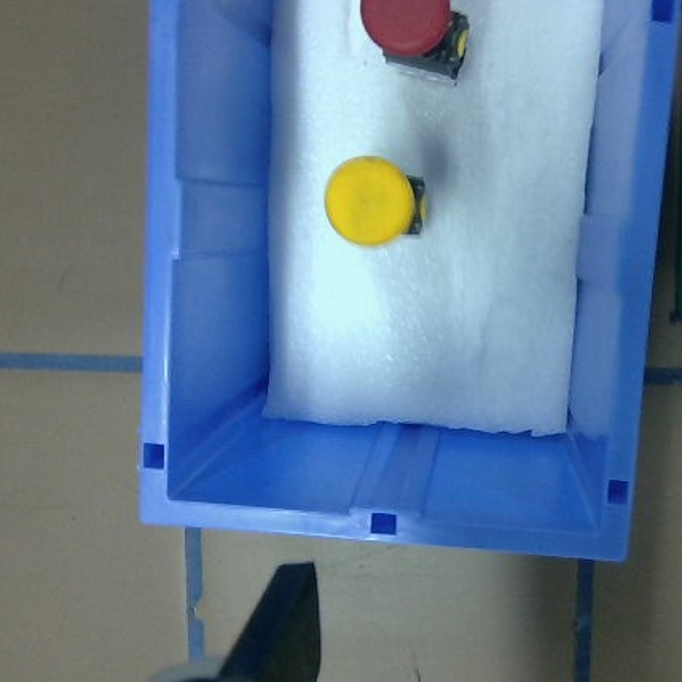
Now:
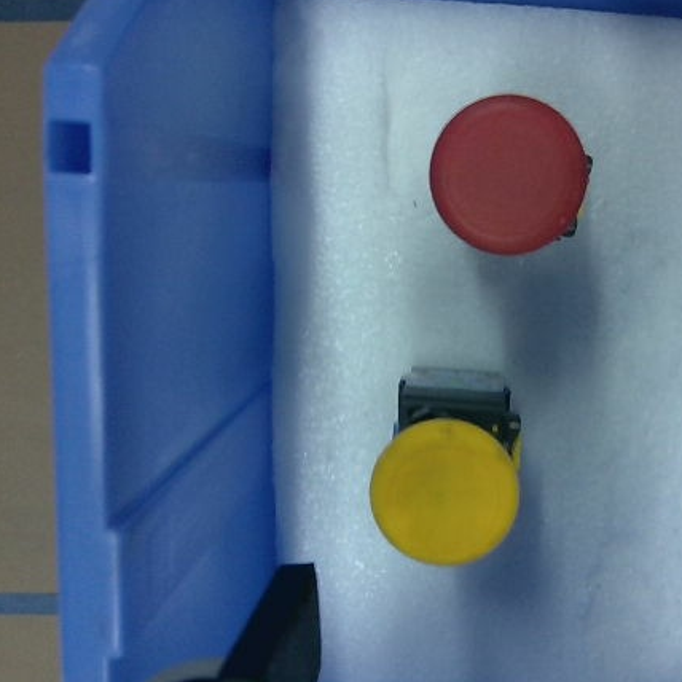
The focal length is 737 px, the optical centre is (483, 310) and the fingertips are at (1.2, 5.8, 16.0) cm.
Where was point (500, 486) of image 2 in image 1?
[401, 193]
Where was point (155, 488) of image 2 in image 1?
[199, 181]
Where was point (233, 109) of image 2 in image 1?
out of view
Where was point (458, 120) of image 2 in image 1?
out of view
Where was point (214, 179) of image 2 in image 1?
[236, 24]
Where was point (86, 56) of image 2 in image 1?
out of view
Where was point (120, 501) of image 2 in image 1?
[182, 169]
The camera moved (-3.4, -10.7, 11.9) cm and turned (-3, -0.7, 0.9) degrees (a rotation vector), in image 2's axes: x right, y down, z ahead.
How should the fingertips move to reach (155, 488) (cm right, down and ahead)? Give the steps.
In image 1: (199, 181)
Lens distortion: small
Without the rotation = (199, 181) rotated by (3, 0.7, -0.9) degrees = (204, 146)
Disparity in y = 146 - 488 = -342 px
Pixels from centre = 146 - 310 = -164 px
Depth = (focal length · move down - pixels from centre · move ahead) / disparity = (737 · (-10.7) - (-164) · 11.9) / (-342) = (-7885.9 - (-1951.6)) / (-342) = -5934.3 / (-342) = 17.4 cm
Right of the camera = (x - centre x) · depth / focal length = (155 - 483) · 17.4 / 737 = -7.7 cm
Down from the camera = (y - centre y) · depth / focal length = (488 - 310) · 17.4 / 737 = 4.2 cm
From the fingertips = (right, down, depth) - fingertips = (-7.7, 4.2, 17.4) - (1.2, 5.8, 16.0) = (-8.9, -1.6, 1.4) cm
Between the fingers? no
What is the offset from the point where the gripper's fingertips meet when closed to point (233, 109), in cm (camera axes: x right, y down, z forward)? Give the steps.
In image 1: out of view, so can't triangulate
Depth ≈ 21.3 cm
Right of the camera = (x - centre x) · depth / focal length = (233 - 483) · 21.3 / 737 = -7.2 cm
Down from the camera = (y - centre y) · depth / focal length = (109 - 310) · 21.3 / 737 = -5.8 cm
From the fingertips = (right, down, depth) - fingertips = (-7.2, -5.8, 21.3) - (1.2, 5.8, 16.0) = (-8.4, -11.6, 5.3) cm
Between the fingers? no
